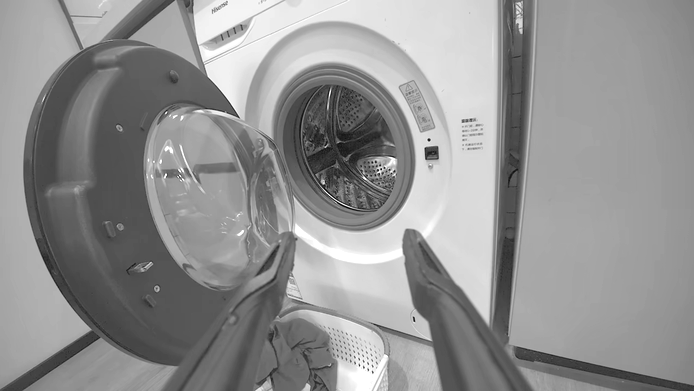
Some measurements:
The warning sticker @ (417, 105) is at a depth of 42.8 cm.
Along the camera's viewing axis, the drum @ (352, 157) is 86.6 cm out.
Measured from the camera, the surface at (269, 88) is 56.2 cm away.
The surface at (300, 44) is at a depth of 47.9 cm.
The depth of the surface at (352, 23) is 40.7 cm.
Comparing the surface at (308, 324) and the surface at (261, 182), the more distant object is the surface at (308, 324).
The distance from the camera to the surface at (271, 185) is 49.1 cm.
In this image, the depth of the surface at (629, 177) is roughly 32.7 cm.
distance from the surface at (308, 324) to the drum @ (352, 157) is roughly 50.1 cm
